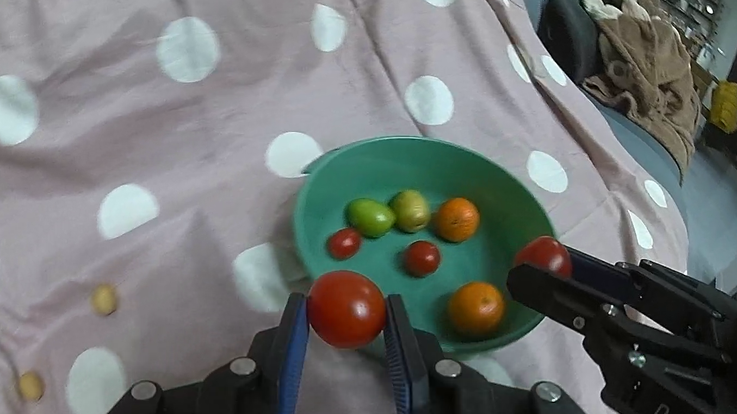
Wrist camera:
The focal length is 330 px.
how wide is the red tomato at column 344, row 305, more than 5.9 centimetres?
no

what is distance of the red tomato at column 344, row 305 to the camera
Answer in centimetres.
10.8 centimetres

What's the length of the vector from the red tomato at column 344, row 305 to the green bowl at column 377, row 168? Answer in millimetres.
219 millimetres

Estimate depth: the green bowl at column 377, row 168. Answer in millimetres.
311 millimetres

